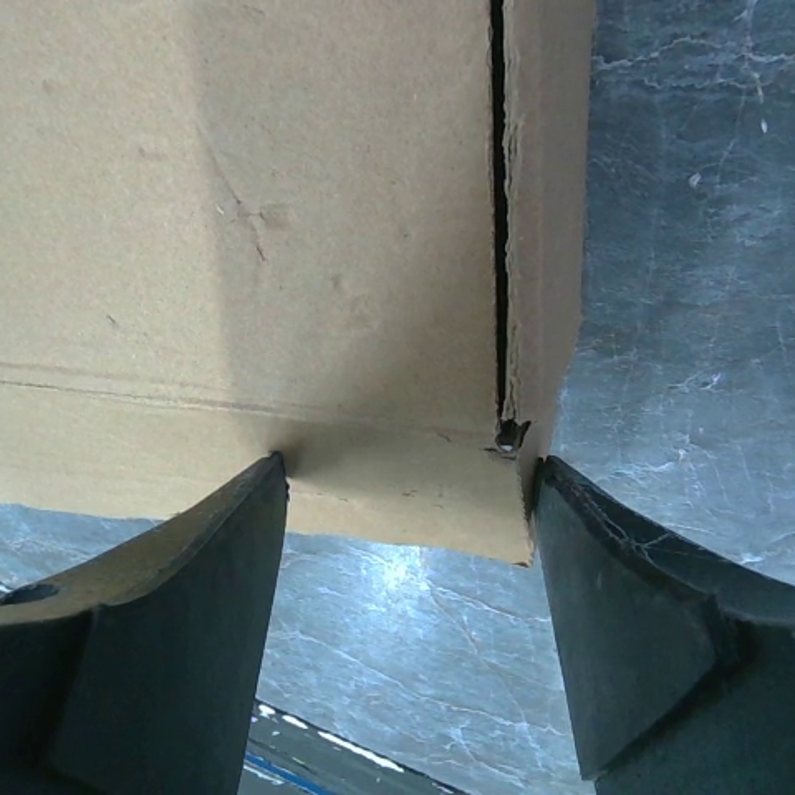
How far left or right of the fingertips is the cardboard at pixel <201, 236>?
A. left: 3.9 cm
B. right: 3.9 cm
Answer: A
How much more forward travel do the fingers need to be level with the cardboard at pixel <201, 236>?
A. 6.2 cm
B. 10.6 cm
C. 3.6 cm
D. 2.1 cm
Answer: D
